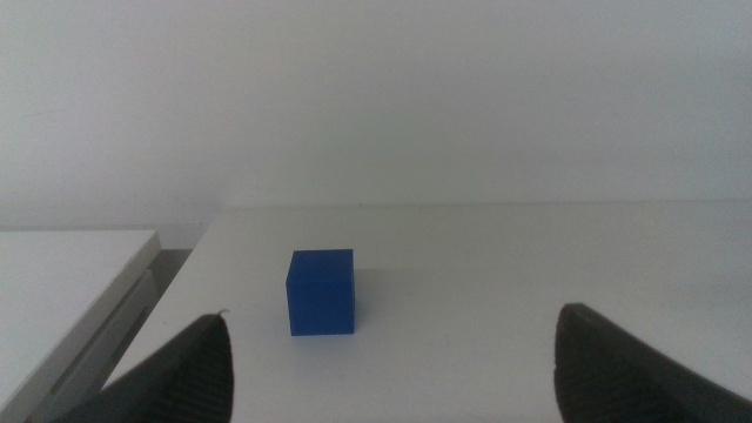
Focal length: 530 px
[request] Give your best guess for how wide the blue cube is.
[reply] 5.0cm
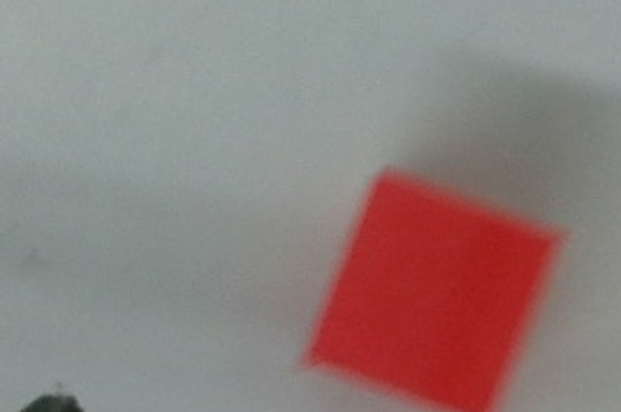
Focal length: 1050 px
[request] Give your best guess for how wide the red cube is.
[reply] 4.1cm
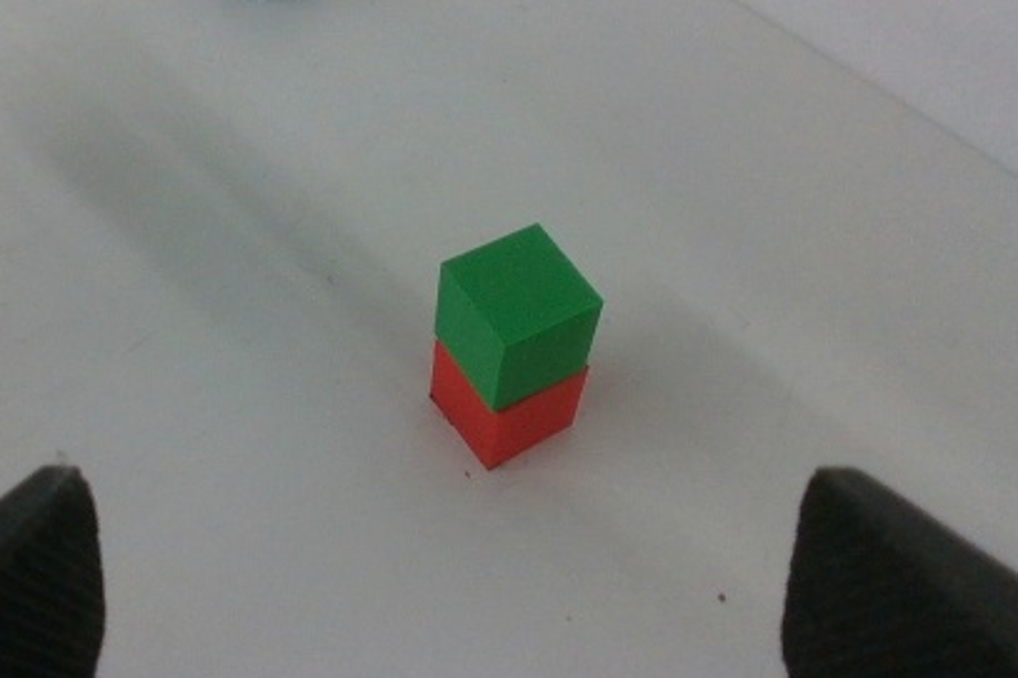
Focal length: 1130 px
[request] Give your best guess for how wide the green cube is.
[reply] 6.9cm
